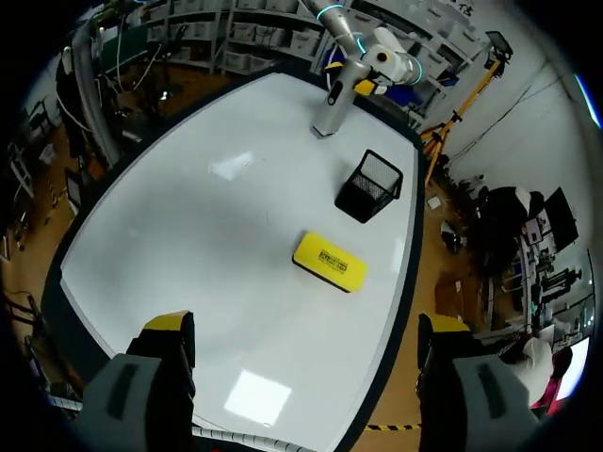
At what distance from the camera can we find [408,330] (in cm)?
115.4

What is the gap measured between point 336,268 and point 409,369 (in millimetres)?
1389

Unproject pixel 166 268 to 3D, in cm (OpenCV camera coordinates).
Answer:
(-20.3, 5.6, 23.3)

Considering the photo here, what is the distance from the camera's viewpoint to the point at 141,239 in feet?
0.77

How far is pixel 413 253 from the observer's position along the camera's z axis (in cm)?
37.3

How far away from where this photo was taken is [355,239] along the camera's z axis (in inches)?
13.53

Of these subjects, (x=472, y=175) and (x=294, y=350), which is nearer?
(x=294, y=350)

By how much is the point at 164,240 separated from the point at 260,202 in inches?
6.70

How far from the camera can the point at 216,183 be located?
313 mm

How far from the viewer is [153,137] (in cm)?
31.2

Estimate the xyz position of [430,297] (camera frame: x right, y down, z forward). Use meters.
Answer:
(0.994, 0.537, 1.309)

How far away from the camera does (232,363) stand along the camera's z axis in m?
0.21

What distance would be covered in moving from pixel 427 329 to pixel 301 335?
21.9cm

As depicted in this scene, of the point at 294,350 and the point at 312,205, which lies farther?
the point at 312,205

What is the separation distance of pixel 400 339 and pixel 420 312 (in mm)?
1244

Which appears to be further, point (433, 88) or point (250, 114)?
point (433, 88)

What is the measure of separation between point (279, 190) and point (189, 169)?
0.17 metres

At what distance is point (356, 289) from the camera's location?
0.28m

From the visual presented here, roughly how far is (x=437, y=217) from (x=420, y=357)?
2.12 meters

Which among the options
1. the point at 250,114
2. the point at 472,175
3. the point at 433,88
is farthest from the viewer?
the point at 472,175

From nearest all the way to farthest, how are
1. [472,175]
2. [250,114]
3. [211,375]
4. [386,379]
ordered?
1. [211,375]
2. [386,379]
3. [250,114]
4. [472,175]

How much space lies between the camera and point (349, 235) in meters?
0.34

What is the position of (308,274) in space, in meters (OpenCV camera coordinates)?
(0.003, 0.066, 0.294)
